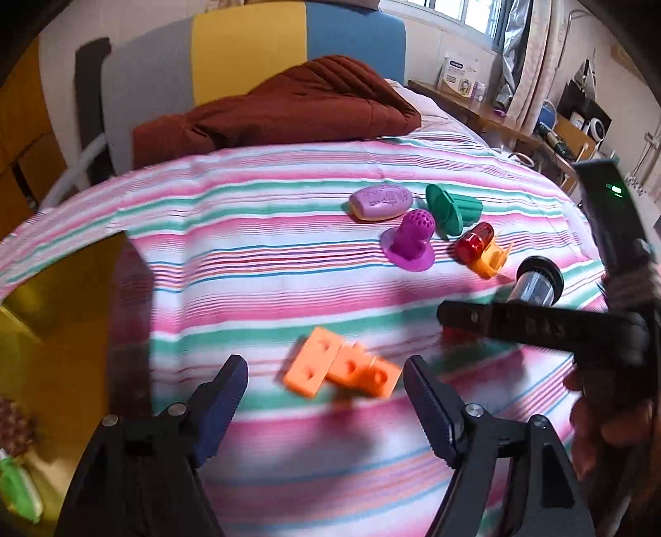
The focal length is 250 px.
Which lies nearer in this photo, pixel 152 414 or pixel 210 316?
pixel 152 414

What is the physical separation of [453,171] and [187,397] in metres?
0.445

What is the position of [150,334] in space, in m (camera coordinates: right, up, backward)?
(-0.132, -0.035, -0.157)

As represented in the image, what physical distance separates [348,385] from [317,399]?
0.022 metres

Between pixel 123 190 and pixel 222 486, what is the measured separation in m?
0.384

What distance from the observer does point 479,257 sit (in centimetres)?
21.5

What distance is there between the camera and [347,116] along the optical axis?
0.312 m

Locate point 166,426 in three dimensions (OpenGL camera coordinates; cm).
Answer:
(-5.0, -4.4, -6.0)

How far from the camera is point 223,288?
0.185m

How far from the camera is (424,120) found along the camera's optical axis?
0.466 m

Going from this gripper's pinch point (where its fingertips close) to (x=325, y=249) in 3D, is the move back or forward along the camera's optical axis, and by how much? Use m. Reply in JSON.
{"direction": "forward", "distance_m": 0.087}

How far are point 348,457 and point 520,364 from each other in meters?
0.163

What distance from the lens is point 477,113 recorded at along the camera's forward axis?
0.643 m

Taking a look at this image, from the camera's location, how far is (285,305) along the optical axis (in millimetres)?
183

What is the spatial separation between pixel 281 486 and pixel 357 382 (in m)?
0.078

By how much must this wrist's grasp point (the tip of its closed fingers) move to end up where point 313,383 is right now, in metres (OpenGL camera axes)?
(-0.006, -0.017, -0.001)

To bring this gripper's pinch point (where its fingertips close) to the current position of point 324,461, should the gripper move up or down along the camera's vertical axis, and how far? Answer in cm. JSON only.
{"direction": "down", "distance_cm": 6.5}

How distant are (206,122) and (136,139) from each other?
11.8 cm

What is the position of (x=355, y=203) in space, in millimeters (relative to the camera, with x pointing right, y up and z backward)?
(29, 83, -238)

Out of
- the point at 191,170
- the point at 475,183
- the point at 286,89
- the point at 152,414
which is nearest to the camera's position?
the point at 152,414

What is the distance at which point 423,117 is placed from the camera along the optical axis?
47.2cm

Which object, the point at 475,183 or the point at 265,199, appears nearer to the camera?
the point at 265,199

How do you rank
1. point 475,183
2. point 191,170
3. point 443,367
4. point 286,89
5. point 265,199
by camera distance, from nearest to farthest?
point 443,367
point 265,199
point 191,170
point 475,183
point 286,89

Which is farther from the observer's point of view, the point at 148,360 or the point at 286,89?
the point at 286,89

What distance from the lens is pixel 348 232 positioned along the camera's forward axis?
0.768 feet

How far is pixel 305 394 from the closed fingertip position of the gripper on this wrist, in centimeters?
3.6

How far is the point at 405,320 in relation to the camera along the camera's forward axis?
185 millimetres
